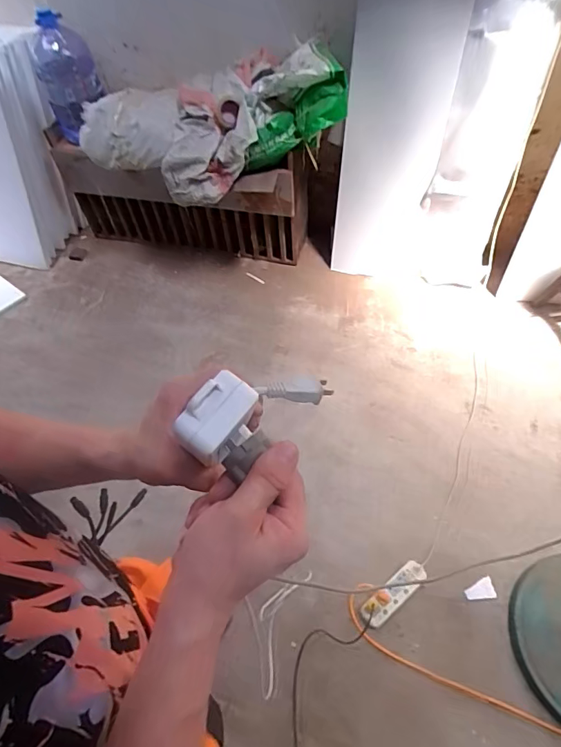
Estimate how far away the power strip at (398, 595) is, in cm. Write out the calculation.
Edges: (366, 621), (422, 565)
True size ~ 22.5 cm
Size in pixels = sqrt((422 - 366)**2 + (621 - 565)**2) = 79 px
Focal length ~ 440 px
Depth = focal length * true size / size in pixels = 440 * 22.5 / 79 = 125.3 cm
